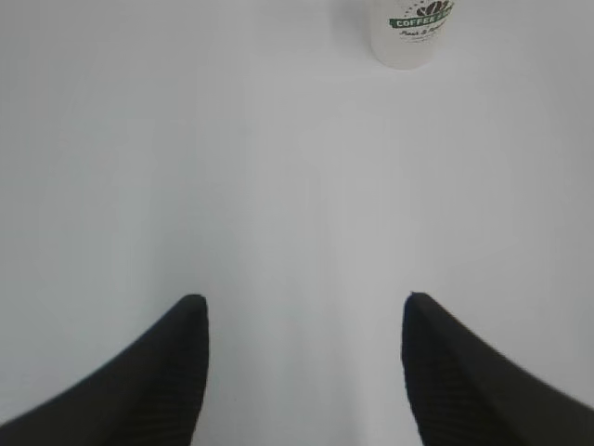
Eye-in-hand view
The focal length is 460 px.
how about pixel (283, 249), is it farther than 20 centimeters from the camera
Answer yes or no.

Yes

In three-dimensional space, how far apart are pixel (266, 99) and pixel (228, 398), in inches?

Just about 9.8 inches.

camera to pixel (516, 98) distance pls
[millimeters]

Close to 395 millimeters.

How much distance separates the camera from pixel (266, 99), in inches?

Pixel (266, 99) sits about 16.2 inches away.

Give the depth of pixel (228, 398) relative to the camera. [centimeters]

The depth is 30.9 centimeters.

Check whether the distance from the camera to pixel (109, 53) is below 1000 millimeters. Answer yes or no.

Yes

